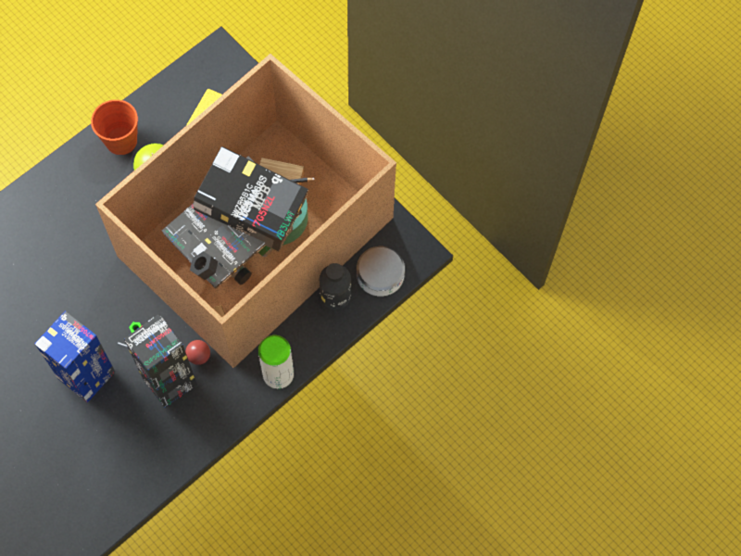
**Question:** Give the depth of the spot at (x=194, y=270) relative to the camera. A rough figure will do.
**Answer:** 2.2 m

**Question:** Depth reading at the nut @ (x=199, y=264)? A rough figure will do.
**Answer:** 2.2 m

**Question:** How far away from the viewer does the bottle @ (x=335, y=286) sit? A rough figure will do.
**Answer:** 2.3 m

